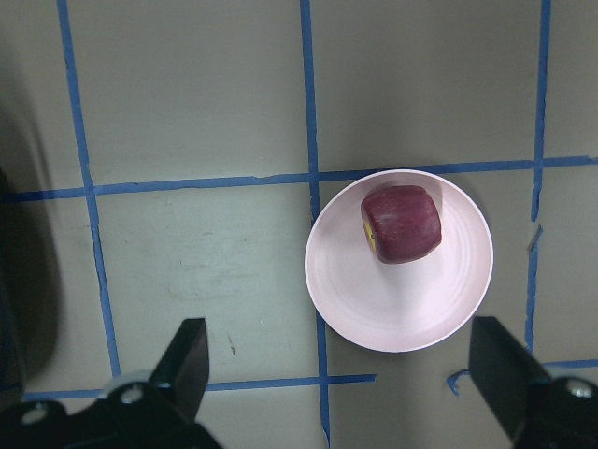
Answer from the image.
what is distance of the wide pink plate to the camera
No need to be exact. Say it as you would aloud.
Four hundred eighty-five millimetres.
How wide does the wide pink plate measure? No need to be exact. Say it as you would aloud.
One hundred ninety-five millimetres.
